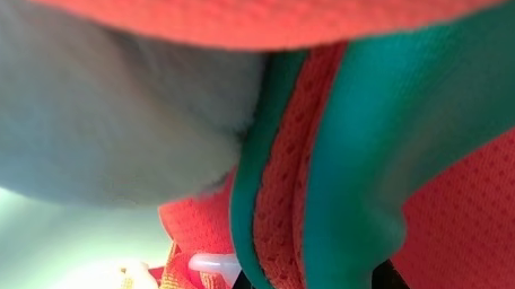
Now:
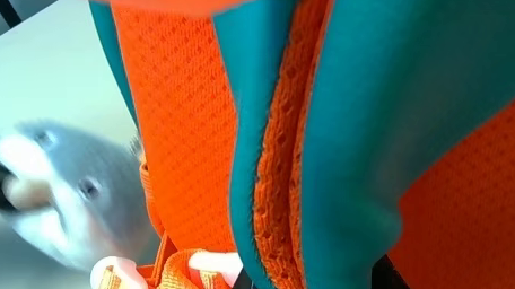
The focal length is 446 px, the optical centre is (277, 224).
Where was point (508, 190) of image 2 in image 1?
[510, 199]
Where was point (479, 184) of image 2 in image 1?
[481, 192]
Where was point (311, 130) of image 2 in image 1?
moved
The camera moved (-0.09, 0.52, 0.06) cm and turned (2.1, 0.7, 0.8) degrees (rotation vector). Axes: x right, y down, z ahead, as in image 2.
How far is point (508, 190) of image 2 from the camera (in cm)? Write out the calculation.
Match in image 1: (510, 199)
Lens distortion: small
Without the rotation = (510, 199) rotated by (-2.1, -0.7, -0.8) degrees = (503, 212)
Parallax in y = 212 - 190 = 22 px
Pixels from centre = 212 - 224 = -12 px
Depth = (focal length * move down - pixels from centre * move ahead) / parallax = (446 * 0.52 - (-12) * 0.06) / 22 = (231.92 - (-0.72)) / 22 = 232.64 / 22 = 10.6 cm
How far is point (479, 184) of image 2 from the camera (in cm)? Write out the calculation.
Match in image 1: (481, 192)
Lens distortion: small
Without the rotation = (481, 192) rotated by (-2.1, -0.7, -0.8) degrees = (474, 206)
Parallax in y = 206 - 184 = 22 px
Pixels from centre = 206 - 224 = -18 px
Depth = (focal length * move down - pixels from centre * move ahead) / parallax = (446 * 0.52 - (-18) * 0.06) / 22 = (231.92 - (-1.08)) / 22 = 233 / 22 = 10.6 cm
